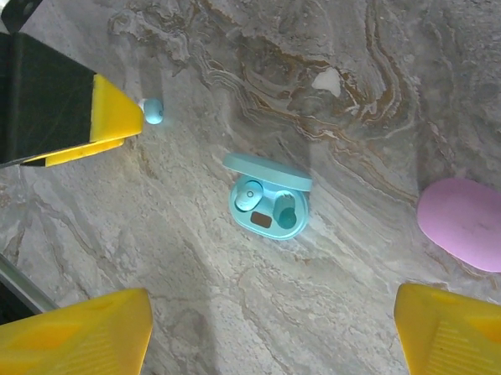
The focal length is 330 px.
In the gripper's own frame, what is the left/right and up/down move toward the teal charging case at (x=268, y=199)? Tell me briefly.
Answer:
Go 0.1 cm to the left and 3.8 cm down.
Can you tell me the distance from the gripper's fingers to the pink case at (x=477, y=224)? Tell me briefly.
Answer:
roughly 13.3 cm
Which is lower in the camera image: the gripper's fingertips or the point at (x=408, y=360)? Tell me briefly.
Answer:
In the camera image, the point at (x=408, y=360) appears lower than the gripper's fingertips.
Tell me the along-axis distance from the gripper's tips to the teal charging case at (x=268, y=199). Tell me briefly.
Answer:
Roughly 12.9 cm.
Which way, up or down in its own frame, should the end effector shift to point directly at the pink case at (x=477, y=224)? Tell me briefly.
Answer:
Go down.
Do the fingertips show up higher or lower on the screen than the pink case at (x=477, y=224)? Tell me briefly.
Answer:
In the frame, the fingertips appear lower than the pink case at (x=477, y=224).
